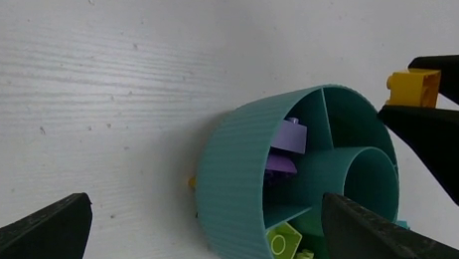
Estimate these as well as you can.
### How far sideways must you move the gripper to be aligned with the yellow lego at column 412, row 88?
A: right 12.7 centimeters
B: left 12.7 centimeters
A

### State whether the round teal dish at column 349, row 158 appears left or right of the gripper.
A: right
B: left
A

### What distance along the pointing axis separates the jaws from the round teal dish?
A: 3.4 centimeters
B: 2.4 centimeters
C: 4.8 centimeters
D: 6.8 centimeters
D

